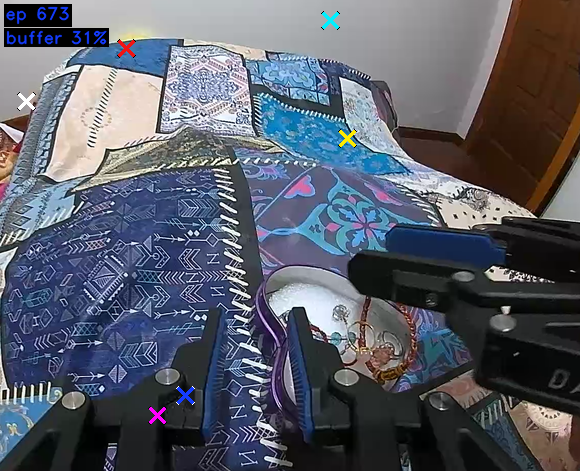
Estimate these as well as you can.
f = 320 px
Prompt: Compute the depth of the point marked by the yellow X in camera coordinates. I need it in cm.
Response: ~62.9 cm

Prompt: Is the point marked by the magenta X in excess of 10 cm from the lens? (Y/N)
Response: N

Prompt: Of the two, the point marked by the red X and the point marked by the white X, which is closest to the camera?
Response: the point marked by the red X

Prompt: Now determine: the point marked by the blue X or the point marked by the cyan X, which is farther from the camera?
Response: the point marked by the cyan X

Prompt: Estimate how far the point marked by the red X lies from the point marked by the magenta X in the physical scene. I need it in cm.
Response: ~71.9 cm

